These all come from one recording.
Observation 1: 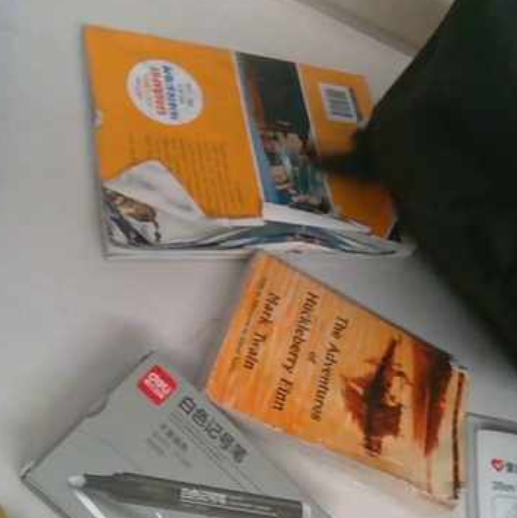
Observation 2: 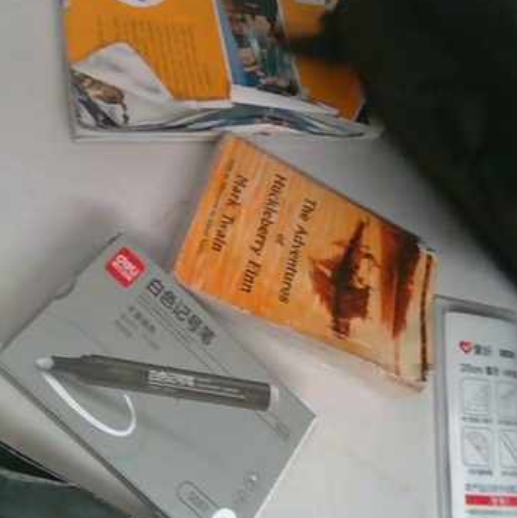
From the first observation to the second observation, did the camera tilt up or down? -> down
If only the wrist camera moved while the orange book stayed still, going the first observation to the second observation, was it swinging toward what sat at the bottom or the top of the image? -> the bottom
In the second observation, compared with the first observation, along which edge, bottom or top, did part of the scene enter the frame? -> bottom
